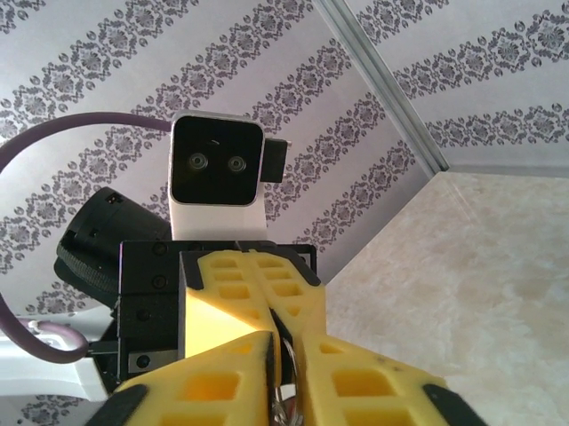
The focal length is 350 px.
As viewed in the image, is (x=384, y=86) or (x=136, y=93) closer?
(x=136, y=93)

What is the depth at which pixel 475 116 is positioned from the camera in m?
0.639

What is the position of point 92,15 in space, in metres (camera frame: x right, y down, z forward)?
(-0.327, -0.342, 0.587)

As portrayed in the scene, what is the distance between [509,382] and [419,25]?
548mm

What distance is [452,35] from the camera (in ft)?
1.813

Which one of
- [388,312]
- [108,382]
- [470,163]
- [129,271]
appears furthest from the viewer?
[470,163]

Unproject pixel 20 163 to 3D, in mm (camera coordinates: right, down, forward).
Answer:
(-453, -91, 593)

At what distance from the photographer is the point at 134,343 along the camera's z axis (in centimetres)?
16.4

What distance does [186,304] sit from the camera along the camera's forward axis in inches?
4.58

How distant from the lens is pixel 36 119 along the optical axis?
1.931ft

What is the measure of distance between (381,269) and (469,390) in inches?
11.35

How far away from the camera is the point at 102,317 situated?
28.5 centimetres

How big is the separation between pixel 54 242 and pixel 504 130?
0.828m

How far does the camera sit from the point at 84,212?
0.222 m

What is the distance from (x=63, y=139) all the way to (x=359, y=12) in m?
0.598

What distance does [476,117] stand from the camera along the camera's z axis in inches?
25.14

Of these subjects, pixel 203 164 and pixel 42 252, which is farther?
pixel 42 252

